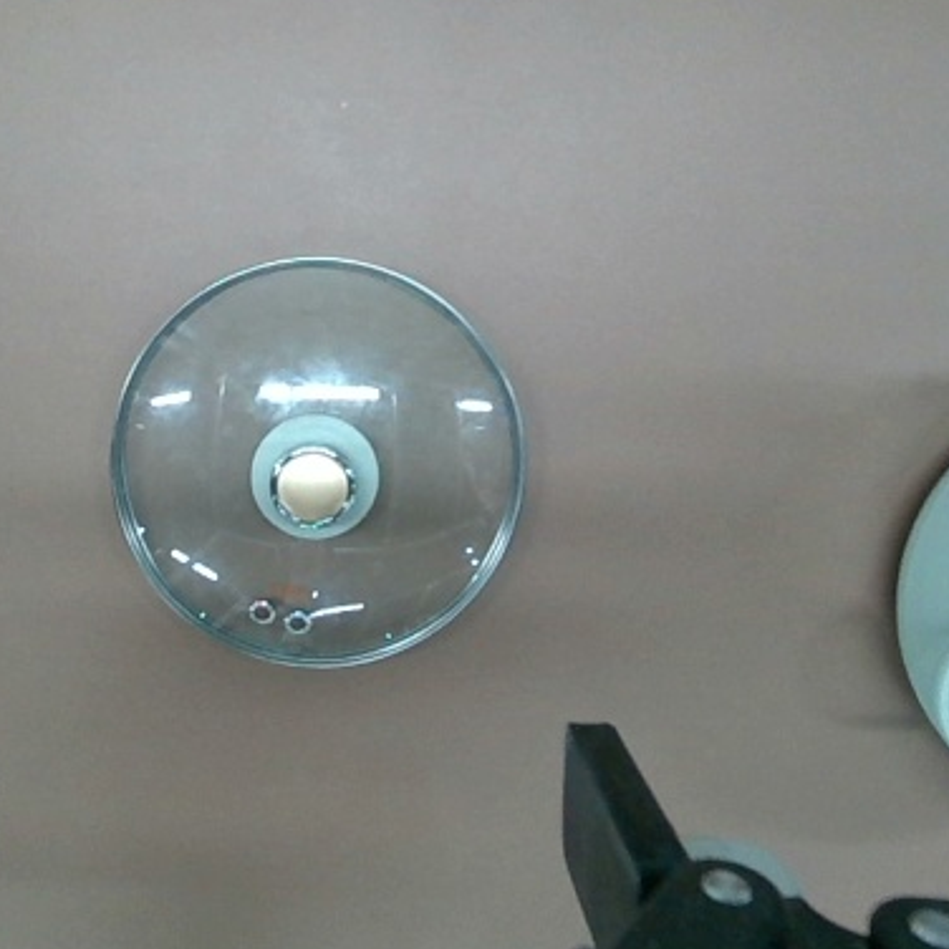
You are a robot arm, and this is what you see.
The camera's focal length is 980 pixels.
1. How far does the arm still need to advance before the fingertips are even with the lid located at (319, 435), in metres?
0.383 metres
